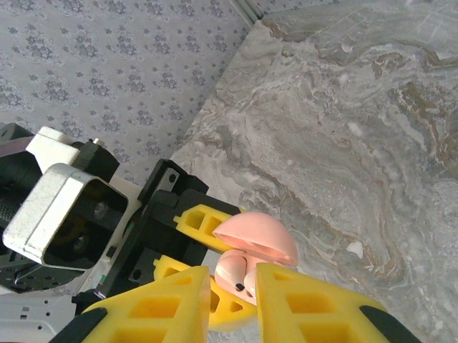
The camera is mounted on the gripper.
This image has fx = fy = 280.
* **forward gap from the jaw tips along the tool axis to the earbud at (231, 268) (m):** 0.033
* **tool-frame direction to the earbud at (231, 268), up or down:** down
